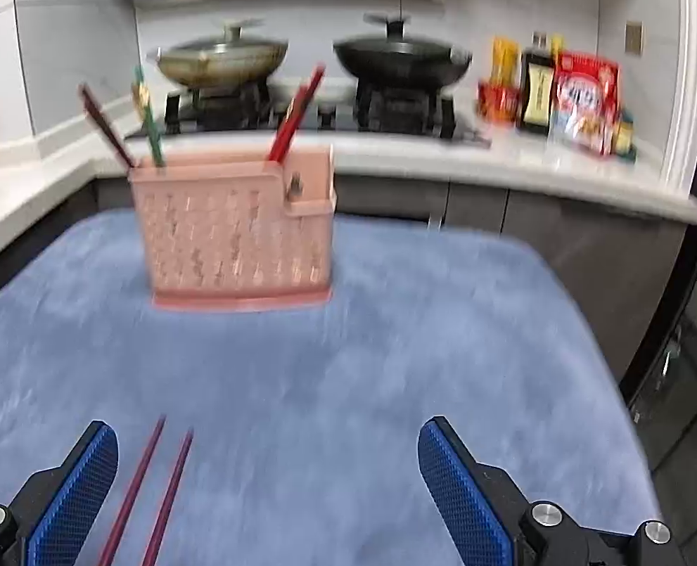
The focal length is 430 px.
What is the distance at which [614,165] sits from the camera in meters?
0.896

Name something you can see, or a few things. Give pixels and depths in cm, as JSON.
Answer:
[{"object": "pink slotted utensil holder", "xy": [242, 226], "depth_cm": 38.1}, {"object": "black pan", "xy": [401, 55], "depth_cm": 80.4}, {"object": "wok", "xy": [224, 58], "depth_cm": 81.1}, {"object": "green chopstick", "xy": [145, 119], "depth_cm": 36.8}, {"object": "blue mat", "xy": [336, 402], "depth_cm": 33.4}]

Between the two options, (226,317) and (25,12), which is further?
(25,12)

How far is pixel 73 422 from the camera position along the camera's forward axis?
0.918 ft

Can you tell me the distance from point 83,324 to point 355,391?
11.06 inches

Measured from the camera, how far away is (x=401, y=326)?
0.424 m

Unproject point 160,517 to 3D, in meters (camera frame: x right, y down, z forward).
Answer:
(-0.115, 0.149, 0.229)

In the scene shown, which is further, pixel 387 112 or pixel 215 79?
pixel 387 112

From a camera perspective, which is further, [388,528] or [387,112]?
[387,112]

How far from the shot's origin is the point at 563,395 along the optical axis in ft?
1.164

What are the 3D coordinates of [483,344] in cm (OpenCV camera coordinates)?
(13.3, 5.7, 40.7)

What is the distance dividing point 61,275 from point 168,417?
11.44 inches

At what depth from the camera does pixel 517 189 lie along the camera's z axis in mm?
780

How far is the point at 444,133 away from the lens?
34.35 inches

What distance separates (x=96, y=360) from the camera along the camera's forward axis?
0.342 metres

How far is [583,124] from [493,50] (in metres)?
0.388

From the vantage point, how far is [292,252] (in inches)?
16.12

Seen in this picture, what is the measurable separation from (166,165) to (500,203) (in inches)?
24.50
